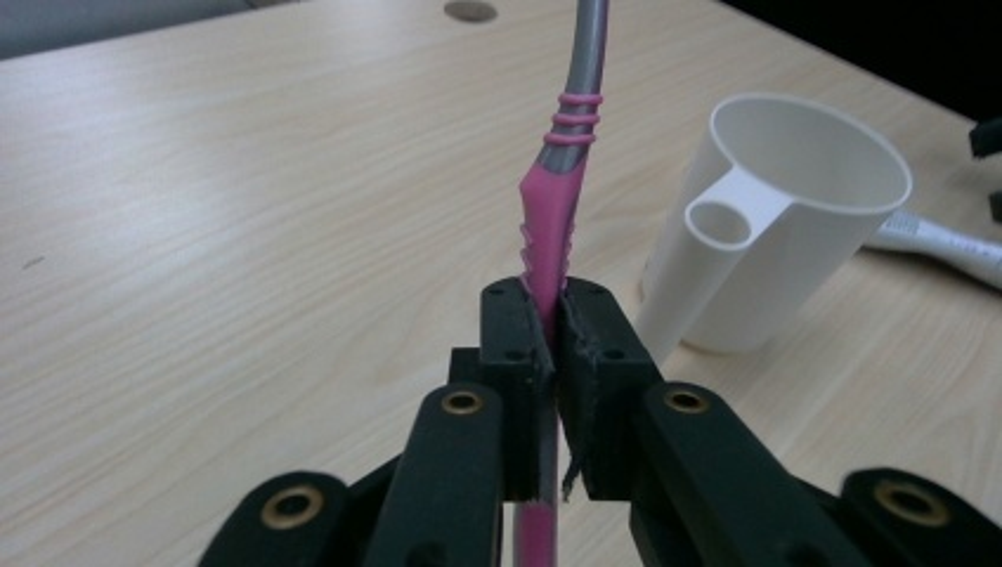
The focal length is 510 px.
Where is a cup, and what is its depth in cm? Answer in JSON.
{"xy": [797, 180], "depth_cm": 23.6}
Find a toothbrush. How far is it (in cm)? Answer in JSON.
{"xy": [908, 232], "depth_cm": 28.6}
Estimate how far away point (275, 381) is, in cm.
21.4
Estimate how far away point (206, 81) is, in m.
0.348
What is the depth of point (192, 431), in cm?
19.7
